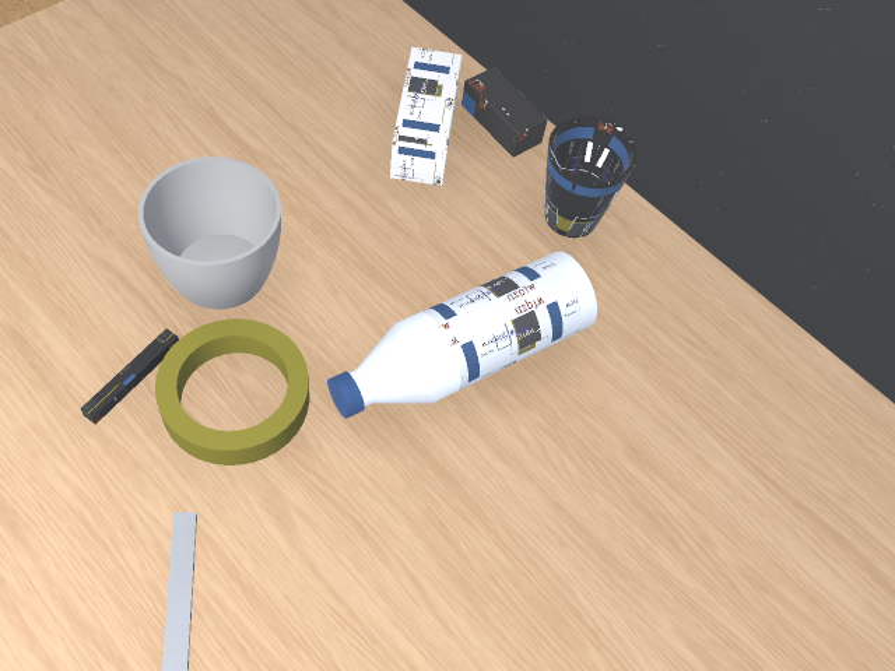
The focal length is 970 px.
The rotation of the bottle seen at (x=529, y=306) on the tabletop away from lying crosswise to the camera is 31°.
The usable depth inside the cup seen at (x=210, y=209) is 7.1 cm.
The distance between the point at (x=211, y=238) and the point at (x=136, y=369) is 13.0 cm.
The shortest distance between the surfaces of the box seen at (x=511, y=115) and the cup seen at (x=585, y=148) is 5.0 cm.
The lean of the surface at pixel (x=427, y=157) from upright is 0°.
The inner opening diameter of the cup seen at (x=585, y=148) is 6.2 cm.
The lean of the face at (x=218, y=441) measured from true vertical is 89°.
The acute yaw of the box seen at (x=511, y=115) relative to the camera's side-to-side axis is 53°.
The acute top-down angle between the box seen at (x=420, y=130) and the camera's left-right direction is 83°.
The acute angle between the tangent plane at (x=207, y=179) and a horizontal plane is 85°.
